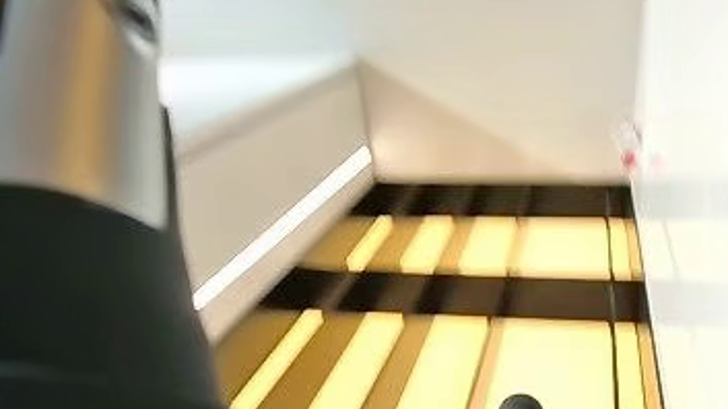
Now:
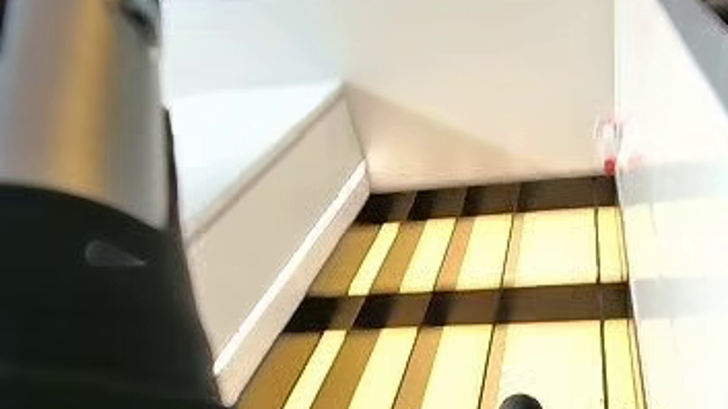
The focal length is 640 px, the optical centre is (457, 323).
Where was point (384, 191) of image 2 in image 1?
[388, 181]
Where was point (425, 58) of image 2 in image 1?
[442, 40]
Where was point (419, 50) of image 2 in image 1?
[436, 31]
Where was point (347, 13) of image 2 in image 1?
out of view
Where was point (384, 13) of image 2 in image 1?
out of view
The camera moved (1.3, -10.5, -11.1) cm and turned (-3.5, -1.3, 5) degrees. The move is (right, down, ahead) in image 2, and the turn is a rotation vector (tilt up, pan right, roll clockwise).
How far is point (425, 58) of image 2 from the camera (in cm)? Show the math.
Same point in image 1: (442, 40)
Lens distortion: small
With the camera's turn undone = (442, 40) rotated by (3.5, 1.3, -5) degrees = (429, -6)
Parallax in y = -6 - 58 = -64 px
Pixels from centre = -6 - 323 = -329 px
Depth = (focal length × move down - pixels from centre × move ahead) / parallax = (640 × (-10.5) - (-329) × (-11.1)) / (-64) = (-6720 - 3651.9) / (-64) = -10371.9 / (-64) = 162.1 cm
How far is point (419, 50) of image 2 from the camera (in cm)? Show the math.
Same point in image 1: (436, 31)
Lens distortion: small
With the camera's turn undone = (436, 31) rotated by (3.5, 1.3, -5) degrees = (422, -15)
Parallax in y = -15 - 50 = -65 px
Pixels from centre = -15 - 323 = -338 px
Depth = (focal length × move down - pixels from centre × move ahead) / parallax = (640 × (-10.5) - (-338) × (-11.1)) / (-65) = (-6720 - 3751.8) / (-65) = -10471.8 / (-65) = 161.1 cm
